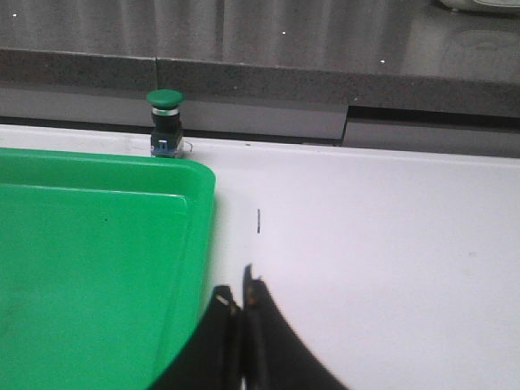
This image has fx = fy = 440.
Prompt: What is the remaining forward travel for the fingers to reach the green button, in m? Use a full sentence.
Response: The approach depth from the fingertips to the green button is about 0.355 m.

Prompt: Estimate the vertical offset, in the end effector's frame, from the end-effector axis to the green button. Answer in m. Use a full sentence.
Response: On the wrist cam picture, the green button is away from where the fingers aim, vertically, by 0.008 m up.

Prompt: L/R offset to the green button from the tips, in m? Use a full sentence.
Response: Taken left-right from the claw, the green button is located 0.077 m to the left.

